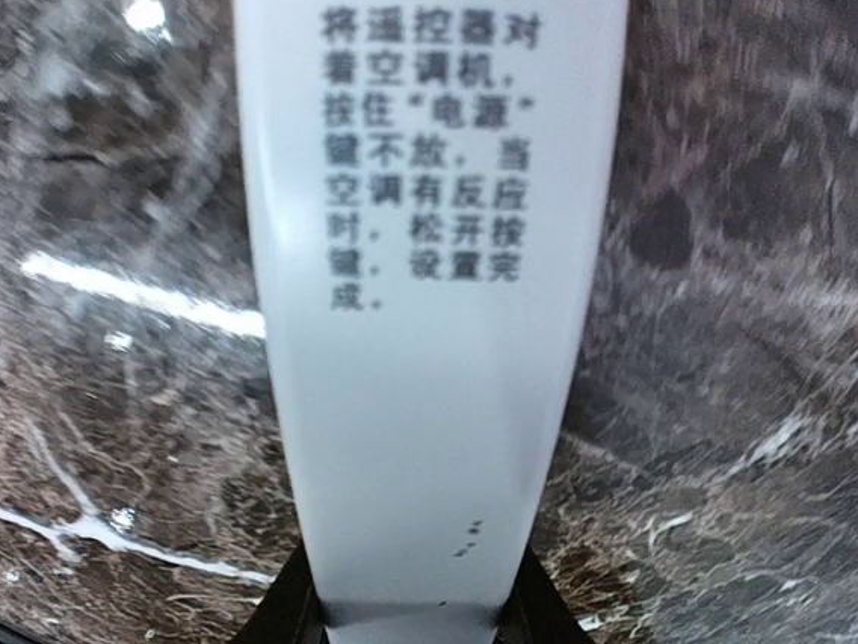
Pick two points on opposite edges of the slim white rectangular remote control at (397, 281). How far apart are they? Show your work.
True size ≈ 2.8 cm
Endpoints: (257, 281), (591, 281)
Apparent size = 591 - 257 = 334 px
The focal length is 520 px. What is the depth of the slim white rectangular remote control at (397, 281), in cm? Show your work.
Depth = focal length · true size / apparent size = 520 · 2.8 / 334 = 4.4 cm
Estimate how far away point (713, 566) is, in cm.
13.6
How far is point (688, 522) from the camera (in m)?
0.127
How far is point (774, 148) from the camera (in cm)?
9.1
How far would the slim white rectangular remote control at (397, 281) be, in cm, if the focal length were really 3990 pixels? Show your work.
Depth = focal length · true size / apparent size = 3990 · 2.8 / 334 = 33.4 cm
